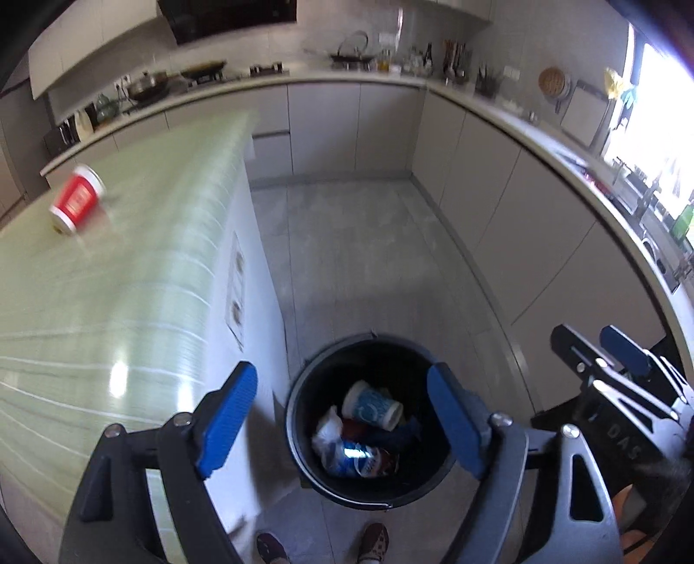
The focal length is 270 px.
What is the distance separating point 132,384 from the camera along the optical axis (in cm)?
13.4

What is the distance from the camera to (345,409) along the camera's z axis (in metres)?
0.432

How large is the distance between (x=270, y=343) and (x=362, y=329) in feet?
1.738

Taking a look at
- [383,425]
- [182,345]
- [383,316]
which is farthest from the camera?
[383,316]

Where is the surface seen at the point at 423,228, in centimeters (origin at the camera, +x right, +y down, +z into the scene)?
(51.4, -40.7, 152.3)

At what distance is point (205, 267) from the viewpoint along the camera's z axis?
212 millimetres

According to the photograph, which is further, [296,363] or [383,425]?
[296,363]

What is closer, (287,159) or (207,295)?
(207,295)

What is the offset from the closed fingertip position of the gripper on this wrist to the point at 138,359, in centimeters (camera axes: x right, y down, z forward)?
(-14.1, 1.0, 1.4)

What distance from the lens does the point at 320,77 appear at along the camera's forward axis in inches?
45.09

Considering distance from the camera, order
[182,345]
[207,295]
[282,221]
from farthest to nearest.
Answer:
[282,221] → [207,295] → [182,345]

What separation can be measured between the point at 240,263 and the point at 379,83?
148.3 centimetres

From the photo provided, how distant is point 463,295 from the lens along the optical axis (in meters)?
1.250

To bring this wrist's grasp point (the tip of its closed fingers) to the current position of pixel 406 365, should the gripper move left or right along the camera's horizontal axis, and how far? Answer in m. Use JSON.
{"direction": "right", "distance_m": 0.110}

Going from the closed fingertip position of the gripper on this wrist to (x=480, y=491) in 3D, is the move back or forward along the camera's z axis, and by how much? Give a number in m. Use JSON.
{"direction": "back", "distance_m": 0.084}

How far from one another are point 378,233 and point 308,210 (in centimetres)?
46.2

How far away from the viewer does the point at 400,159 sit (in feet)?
5.581

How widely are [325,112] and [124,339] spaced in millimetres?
1662

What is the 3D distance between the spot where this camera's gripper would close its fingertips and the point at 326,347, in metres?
0.241

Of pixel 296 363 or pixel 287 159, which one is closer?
pixel 296 363

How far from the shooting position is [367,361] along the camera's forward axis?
0.434 meters

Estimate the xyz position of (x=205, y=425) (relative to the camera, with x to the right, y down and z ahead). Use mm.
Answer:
(-42, 41, 70)

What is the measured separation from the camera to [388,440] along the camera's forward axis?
16.28 inches

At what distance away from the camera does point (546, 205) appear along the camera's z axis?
714 millimetres

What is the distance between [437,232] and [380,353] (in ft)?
4.290

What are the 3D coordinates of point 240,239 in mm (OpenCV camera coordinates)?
(-199, -115, 504)

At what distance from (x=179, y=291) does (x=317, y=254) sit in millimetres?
1214
